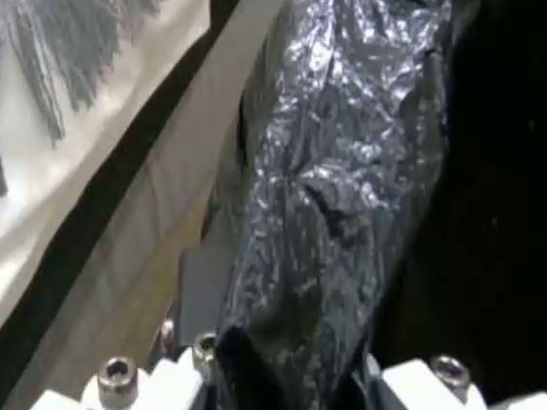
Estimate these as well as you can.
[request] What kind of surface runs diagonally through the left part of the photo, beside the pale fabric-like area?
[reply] A greyish-brown surface that looks like wood runs diagonally there, with a dark strip between it and the pale area.
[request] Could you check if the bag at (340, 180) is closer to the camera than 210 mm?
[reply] Yes
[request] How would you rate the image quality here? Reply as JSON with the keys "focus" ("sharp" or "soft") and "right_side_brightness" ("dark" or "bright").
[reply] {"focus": "soft", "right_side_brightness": "dark"}
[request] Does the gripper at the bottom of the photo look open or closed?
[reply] Open, with its two sides apart
